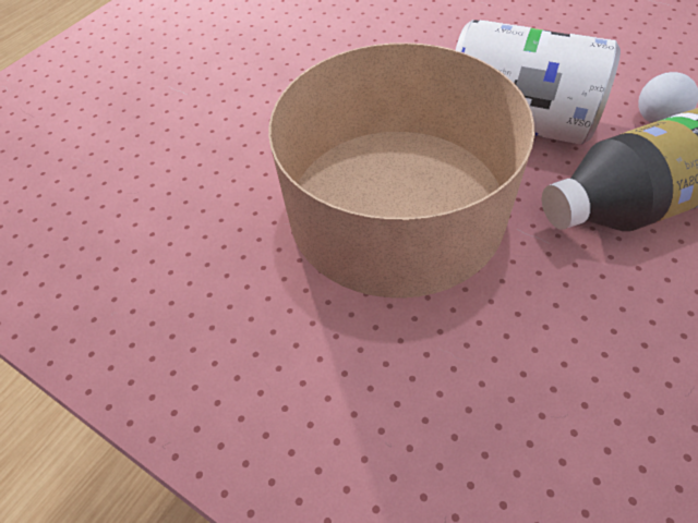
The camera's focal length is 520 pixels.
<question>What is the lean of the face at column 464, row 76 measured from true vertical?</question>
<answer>Approx. 0 deg</answer>
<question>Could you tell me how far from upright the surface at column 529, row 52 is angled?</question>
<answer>Approx. 66 deg</answer>
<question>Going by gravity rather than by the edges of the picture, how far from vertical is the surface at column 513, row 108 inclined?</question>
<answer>Approx. 0 deg</answer>
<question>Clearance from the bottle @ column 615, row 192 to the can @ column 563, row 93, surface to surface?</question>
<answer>Approx. 0.02m</answer>
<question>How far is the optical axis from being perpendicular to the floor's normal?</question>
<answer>Approx. 55 deg</answer>
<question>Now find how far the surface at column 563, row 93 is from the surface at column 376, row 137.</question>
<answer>Approx. 0.14m</answer>
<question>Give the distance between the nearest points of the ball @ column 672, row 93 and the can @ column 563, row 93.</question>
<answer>Approx. 0.03m</answer>
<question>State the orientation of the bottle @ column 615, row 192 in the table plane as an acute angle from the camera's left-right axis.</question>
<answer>Approx. 21 deg</answer>
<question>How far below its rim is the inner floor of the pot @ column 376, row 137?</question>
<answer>Approx. 0.08m</answer>
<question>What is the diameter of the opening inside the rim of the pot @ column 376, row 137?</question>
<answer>Approx. 0.16m</answer>
